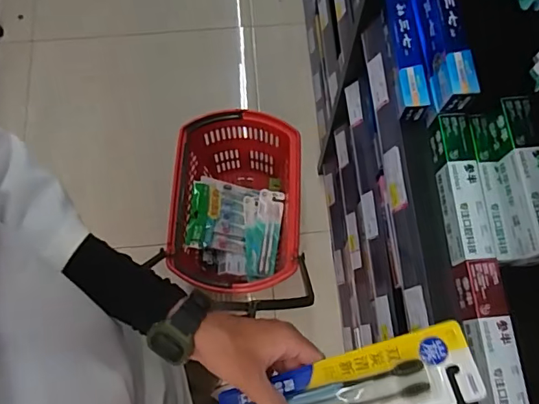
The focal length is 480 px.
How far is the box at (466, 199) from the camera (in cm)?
72.0
